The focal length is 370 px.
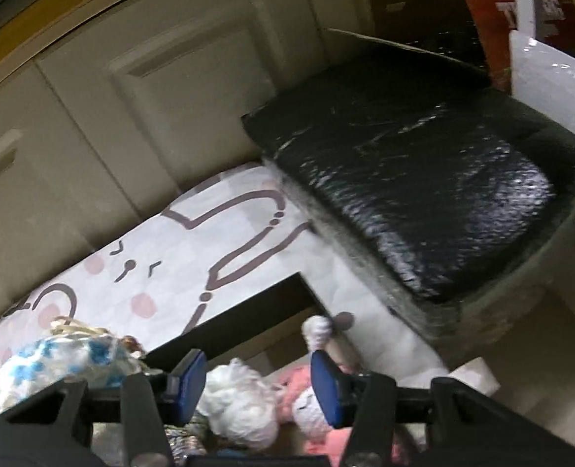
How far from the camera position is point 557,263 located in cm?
32.7

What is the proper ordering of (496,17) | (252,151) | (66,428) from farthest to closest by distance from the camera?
(252,151) → (496,17) → (66,428)

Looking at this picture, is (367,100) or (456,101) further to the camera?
(367,100)

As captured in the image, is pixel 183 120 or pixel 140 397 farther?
pixel 183 120

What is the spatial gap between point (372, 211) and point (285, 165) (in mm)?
127

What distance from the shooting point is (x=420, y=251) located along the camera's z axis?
0.257 meters

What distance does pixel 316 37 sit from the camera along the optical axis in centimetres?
47.4

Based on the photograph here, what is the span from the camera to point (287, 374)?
0.291m

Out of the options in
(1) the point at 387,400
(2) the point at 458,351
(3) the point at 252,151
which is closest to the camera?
(1) the point at 387,400

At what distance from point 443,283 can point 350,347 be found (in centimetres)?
7.9

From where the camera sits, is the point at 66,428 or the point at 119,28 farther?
the point at 119,28

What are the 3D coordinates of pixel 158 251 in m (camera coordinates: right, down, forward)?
(-0.165, 0.022, 0.452)

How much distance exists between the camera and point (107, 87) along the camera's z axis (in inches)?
15.69

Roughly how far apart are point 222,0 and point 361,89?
20.9cm

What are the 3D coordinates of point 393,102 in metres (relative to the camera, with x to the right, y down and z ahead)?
(0.118, -0.145, 0.374)

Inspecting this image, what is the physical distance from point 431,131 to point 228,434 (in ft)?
1.034

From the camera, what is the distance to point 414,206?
0.282m

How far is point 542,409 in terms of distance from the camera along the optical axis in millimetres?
322

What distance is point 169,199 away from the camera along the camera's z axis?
53.0 centimetres

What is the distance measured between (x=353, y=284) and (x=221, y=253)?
0.529 ft

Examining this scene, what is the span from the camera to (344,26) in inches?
18.82

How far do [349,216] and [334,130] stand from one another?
120 mm

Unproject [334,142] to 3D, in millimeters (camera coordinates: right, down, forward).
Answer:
(48, -93, 363)
